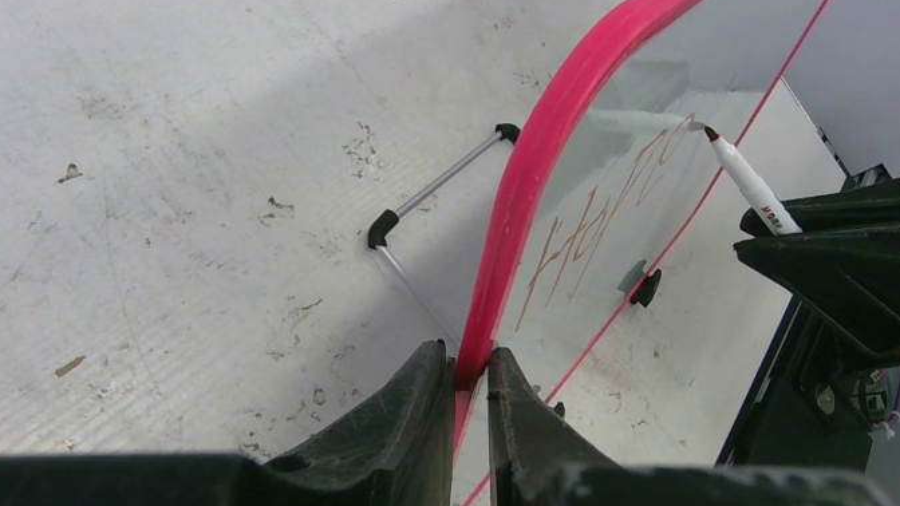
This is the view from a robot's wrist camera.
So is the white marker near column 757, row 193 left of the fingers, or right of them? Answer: right
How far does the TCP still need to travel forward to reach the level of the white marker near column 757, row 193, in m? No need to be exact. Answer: 0.11
